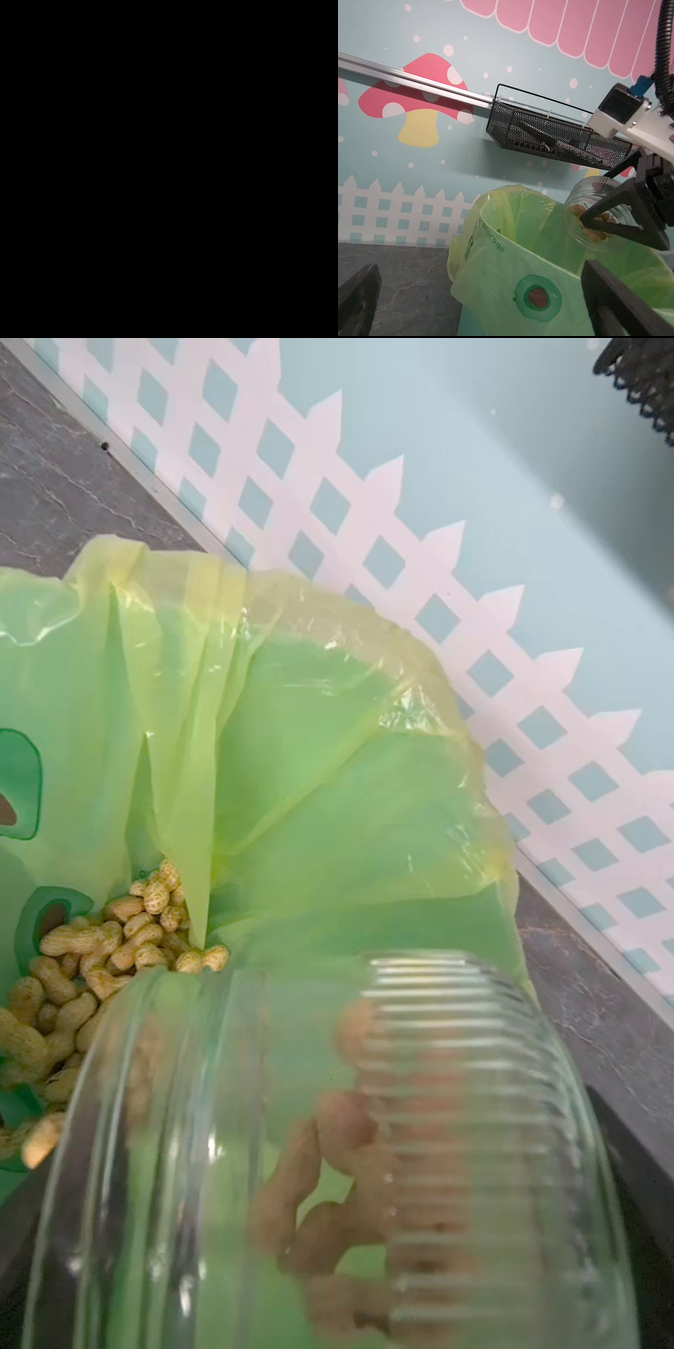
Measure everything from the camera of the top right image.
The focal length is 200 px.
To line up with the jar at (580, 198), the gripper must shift right.
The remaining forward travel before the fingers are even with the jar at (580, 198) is 152mm.
